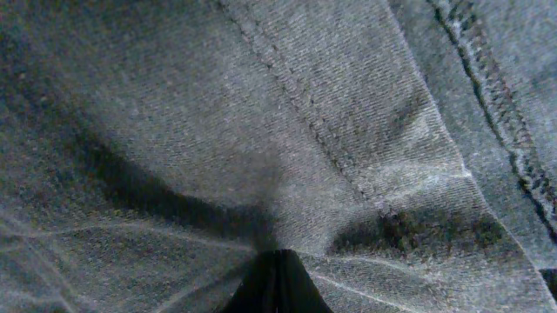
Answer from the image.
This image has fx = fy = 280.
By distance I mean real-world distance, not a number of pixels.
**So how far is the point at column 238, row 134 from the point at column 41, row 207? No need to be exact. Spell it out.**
Six centimetres.

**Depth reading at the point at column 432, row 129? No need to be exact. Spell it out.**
Six centimetres.

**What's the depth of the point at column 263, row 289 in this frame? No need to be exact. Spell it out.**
Six centimetres.

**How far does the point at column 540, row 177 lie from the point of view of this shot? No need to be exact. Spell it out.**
Seven centimetres.

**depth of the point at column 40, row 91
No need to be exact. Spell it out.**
Seven centimetres.

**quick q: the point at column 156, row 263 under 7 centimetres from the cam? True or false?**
False.

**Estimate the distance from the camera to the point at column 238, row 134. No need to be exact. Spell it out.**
Seven centimetres.

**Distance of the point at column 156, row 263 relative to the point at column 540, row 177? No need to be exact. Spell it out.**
Eleven centimetres.

